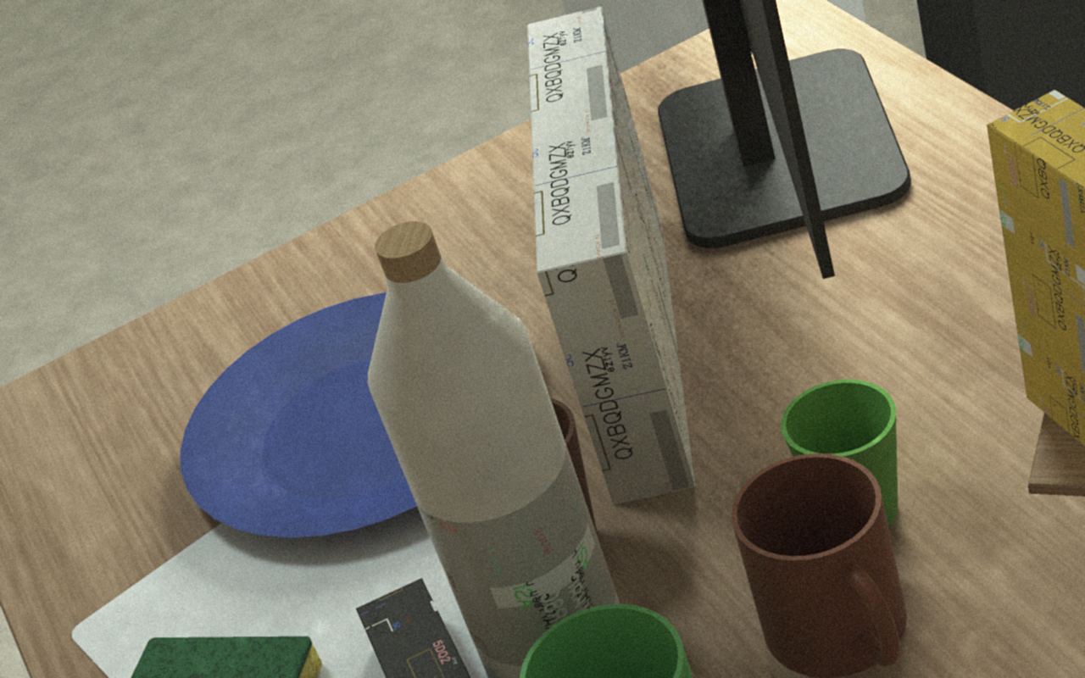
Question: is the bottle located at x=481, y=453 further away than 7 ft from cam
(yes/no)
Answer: No

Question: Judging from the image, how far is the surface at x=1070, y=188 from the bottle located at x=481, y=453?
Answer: 1.1 ft

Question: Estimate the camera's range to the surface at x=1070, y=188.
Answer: 3.1 ft

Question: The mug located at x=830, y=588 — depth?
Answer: 3.5 ft

